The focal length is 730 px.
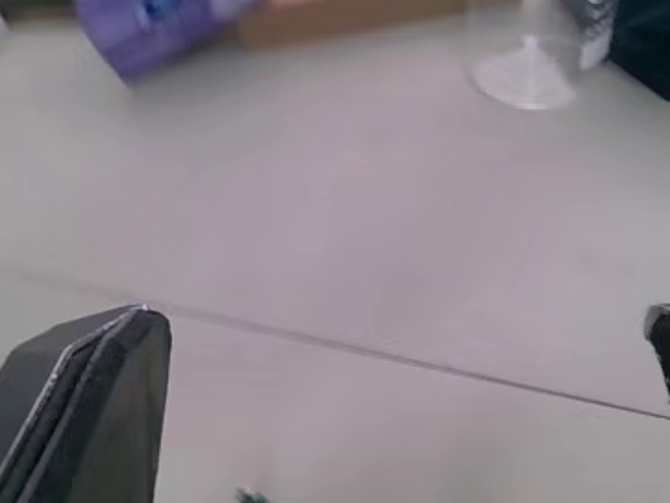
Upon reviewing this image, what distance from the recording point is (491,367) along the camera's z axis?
0.948 feet

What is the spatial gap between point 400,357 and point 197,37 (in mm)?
294

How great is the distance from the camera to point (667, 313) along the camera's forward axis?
0.096 m

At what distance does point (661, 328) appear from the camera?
0.318ft

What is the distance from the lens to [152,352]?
8.9cm

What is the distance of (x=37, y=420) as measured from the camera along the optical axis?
0.063 metres

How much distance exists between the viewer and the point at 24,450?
60 millimetres

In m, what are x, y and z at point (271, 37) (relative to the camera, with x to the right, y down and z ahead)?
(-0.044, -0.146, 0.498)

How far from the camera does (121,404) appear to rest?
0.074 metres

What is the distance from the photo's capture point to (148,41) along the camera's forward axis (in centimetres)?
48.2

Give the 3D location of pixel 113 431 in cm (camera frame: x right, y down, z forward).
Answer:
(-2.2, 1.8, 7.1)

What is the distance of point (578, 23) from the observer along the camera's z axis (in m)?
0.389

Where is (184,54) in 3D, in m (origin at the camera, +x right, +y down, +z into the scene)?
(-0.105, -0.137, 0.503)

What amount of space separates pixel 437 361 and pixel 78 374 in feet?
0.783
